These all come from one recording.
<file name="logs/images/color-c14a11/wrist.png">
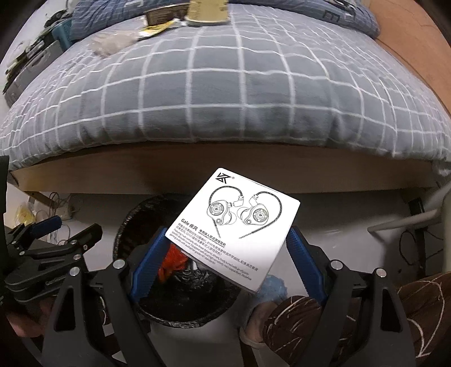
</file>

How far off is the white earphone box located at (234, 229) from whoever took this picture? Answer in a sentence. The range from the camera to the white earphone box located at (234, 229) is 107 mm.
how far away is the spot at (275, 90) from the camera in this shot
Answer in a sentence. From where the picture was taken, the spot at (275, 90) is about 143 mm away.
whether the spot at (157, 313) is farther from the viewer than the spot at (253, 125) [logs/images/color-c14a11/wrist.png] Yes.
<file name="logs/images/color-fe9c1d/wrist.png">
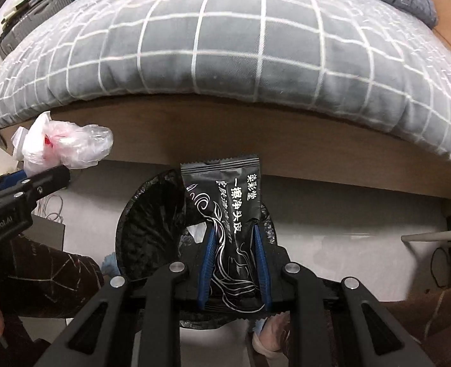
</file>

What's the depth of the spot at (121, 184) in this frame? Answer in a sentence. From where the picture was taken, the spot at (121, 184) is about 616 mm away.
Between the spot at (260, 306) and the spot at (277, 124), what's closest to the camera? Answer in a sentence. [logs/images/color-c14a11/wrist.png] Depth-wise, of the spot at (260, 306) and the spot at (277, 124), the nearer is the spot at (277, 124).
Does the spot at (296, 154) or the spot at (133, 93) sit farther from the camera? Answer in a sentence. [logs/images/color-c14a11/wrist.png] Comparing the spot at (133, 93) and the spot at (296, 154), the more distant object is the spot at (296, 154).
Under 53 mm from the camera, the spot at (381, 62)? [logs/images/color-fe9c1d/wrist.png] No.
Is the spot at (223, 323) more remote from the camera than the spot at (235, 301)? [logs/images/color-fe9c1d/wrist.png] Yes.
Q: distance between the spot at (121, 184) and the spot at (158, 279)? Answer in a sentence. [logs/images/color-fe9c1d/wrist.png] The estimated distance from the spot at (158, 279) to the spot at (121, 184) is 643 mm.
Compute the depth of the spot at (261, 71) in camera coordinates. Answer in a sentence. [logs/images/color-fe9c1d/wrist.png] From where the picture was taken, the spot at (261, 71) is about 127 mm away.
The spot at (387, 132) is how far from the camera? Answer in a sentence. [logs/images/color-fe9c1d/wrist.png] The depth of the spot at (387, 132) is 152 mm.
